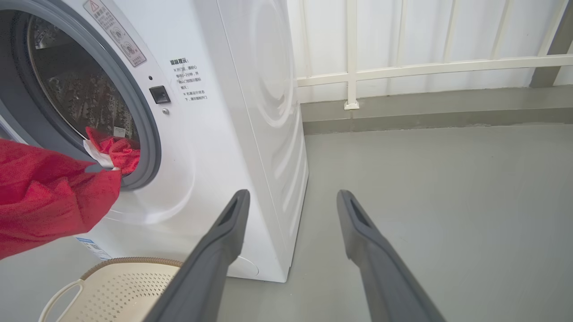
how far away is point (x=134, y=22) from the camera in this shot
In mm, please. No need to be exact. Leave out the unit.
214

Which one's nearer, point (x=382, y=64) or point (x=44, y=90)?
point (x=44, y=90)

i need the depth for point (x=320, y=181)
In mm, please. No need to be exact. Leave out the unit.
748

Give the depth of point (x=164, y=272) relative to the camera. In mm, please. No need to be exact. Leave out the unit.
468

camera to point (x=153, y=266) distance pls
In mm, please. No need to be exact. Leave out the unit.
465

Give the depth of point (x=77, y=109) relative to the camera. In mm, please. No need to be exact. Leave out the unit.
462

